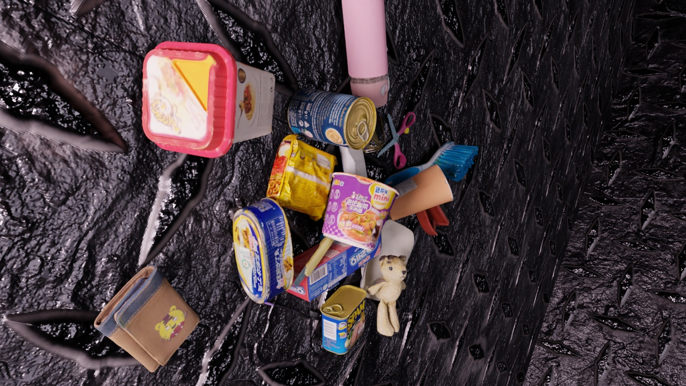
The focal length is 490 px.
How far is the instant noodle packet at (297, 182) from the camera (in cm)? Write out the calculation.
Edges: (309, 144), (292, 209)
Actual size ≈ 10.3 cm
Size in the image = √((309 - 292)² + (209 - 144)²) = 67 px
Distance = focal length · actual size / size in the image = 490 · 10.3 / 67 = 75.3 cm
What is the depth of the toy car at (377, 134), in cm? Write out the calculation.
Edges: (380, 113), (364, 153)
Actual size ≈ 6.9 cm
Size in the image = √((380 - 364)² + (153 - 113)²) = 43 px
Distance = focal length · actual size / size in the image = 490 · 6.9 / 43 = 78.6 cm
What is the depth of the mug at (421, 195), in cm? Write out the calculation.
Edges: (389, 214), (452, 192)
Actual size ≈ 12.9 cm
Size in the image = √((452 - 389)² + (214 - 192)²) = 67 px
Distance = focal length · actual size / size in the image = 490 · 12.9 / 67 = 94.3 cm
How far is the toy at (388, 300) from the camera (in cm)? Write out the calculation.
Edges: (392, 255), (380, 334)
Actual size ≈ 15.6 cm
Size in the image = √((392 - 380)² + (334 - 255)²) = 80 px
Distance = focal length · actual size / size in the image = 490 · 15.6 / 80 = 95.5 cm
